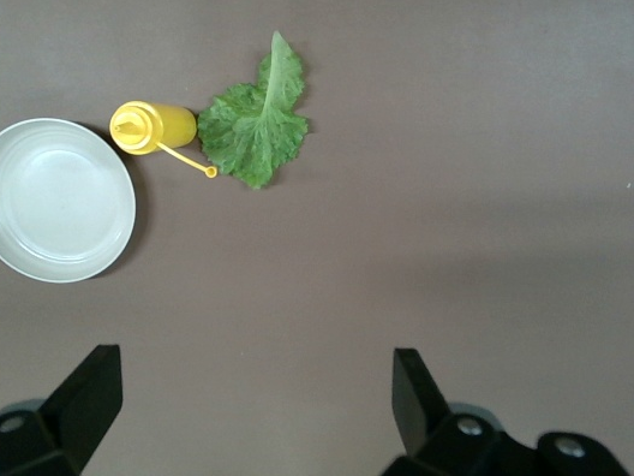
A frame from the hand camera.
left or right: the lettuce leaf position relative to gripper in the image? left
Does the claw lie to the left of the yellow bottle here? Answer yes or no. No
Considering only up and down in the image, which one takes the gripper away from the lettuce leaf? down
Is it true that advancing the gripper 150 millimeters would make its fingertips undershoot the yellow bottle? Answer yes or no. Yes
